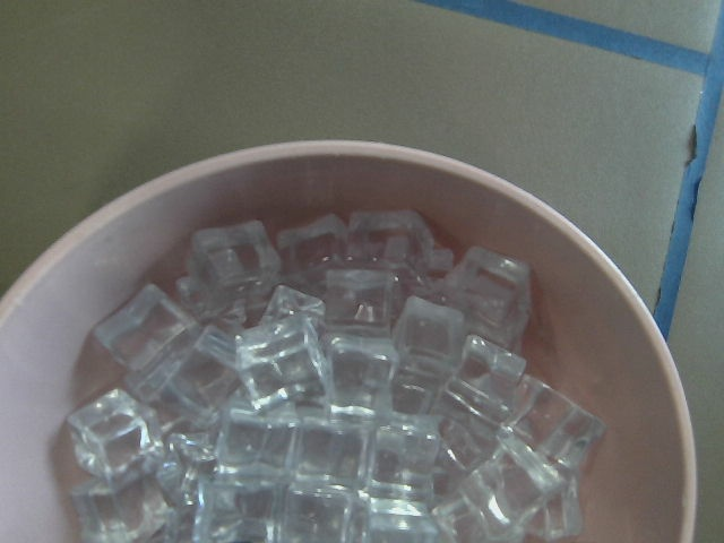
true width of the ice at column 149, row 328 (mm)	26
depth to the ice at column 149, row 328 (mm)	172
